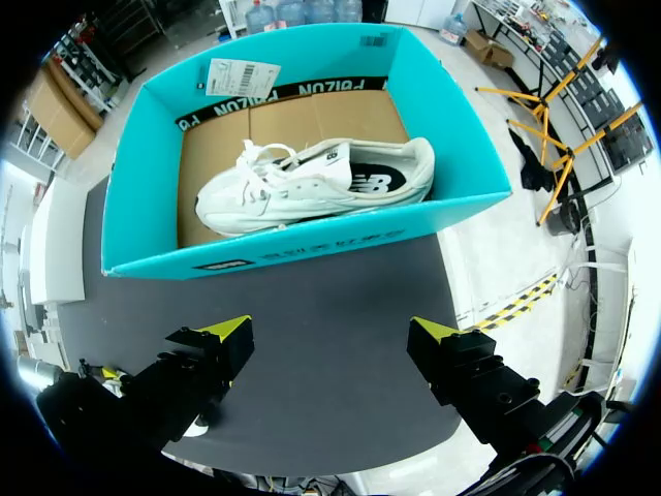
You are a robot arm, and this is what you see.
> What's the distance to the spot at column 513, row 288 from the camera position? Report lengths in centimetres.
103.5
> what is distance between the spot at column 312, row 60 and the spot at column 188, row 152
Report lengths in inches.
10.2
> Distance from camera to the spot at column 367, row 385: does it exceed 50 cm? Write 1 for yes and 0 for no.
0
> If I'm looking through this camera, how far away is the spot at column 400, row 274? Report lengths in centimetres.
28.5
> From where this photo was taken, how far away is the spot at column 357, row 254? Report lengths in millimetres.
289
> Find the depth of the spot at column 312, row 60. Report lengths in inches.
9.6
